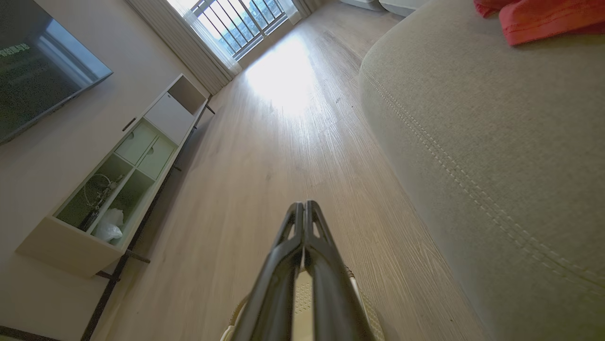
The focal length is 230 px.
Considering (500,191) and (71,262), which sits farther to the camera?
(71,262)

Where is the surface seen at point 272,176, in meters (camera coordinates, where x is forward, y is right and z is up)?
(1.060, -0.131, -0.029)

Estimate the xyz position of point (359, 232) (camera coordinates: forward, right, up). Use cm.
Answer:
(61.3, 15.2, -16.3)

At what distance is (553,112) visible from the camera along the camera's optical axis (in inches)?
6.28

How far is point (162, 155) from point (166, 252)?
0.729 m

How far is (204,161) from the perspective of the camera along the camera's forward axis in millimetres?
1790

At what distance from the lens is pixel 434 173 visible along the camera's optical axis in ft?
0.721

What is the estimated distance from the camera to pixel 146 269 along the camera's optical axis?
1.239 m

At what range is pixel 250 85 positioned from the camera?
2.477 metres

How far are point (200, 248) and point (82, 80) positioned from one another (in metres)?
1.630

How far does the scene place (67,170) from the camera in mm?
1374

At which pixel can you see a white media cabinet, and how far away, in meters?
[123, 171], 1.414 meters

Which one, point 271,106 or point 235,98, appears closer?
point 271,106

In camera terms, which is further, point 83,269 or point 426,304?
point 83,269

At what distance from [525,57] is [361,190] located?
52.9 cm

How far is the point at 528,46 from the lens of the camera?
19.8cm

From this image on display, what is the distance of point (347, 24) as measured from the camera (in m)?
1.805

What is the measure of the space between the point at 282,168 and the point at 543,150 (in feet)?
3.059

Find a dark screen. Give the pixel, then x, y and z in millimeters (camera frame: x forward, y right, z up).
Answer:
[38, 71], at (1403, -1671, 624)
